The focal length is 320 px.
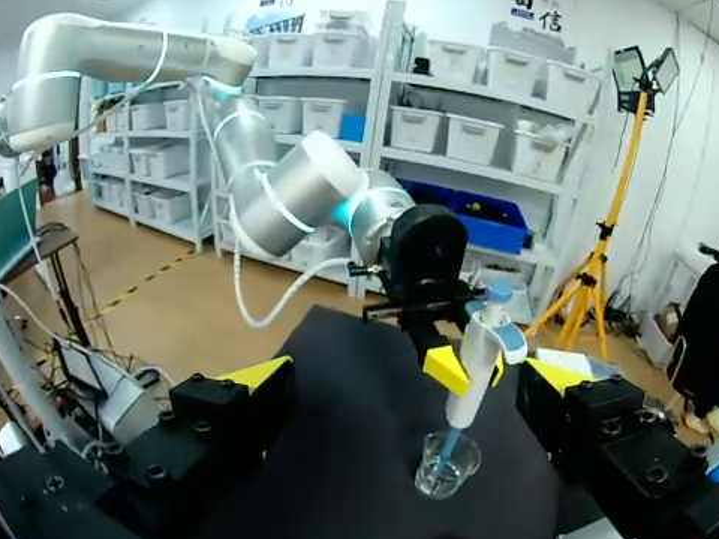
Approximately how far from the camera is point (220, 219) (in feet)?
7.126

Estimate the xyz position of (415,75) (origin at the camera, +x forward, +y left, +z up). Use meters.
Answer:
(1.366, -0.253, 0.979)

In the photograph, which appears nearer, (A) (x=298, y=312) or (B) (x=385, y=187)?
(B) (x=385, y=187)

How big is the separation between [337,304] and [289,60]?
1538 millimetres

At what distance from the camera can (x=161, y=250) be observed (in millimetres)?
2324

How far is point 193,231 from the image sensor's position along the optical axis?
243.8 cm

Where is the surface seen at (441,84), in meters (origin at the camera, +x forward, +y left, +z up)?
(1.351, -0.381, 0.927)

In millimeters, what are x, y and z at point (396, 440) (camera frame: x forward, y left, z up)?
(396, -43, -241)

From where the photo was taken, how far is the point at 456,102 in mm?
1722

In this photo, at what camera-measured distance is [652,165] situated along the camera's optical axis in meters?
1.385

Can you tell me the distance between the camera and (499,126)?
133.6 cm

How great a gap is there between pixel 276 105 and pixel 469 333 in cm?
192.1

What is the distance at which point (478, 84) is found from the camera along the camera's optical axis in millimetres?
1434

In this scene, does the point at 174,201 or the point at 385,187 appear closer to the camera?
the point at 385,187

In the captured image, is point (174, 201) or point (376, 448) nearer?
point (376, 448)

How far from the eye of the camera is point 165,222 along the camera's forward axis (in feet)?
8.200

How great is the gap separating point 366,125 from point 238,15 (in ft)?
6.069

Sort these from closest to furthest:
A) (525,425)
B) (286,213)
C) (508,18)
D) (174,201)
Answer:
(286,213) < (525,425) < (508,18) < (174,201)

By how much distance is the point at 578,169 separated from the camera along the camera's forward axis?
158.5cm

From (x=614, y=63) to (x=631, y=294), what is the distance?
174.5 centimetres

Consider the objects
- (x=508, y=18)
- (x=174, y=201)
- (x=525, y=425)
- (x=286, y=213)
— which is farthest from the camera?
(x=174, y=201)

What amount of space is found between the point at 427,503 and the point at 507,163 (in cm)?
173.2

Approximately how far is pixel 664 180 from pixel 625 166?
2.761 ft
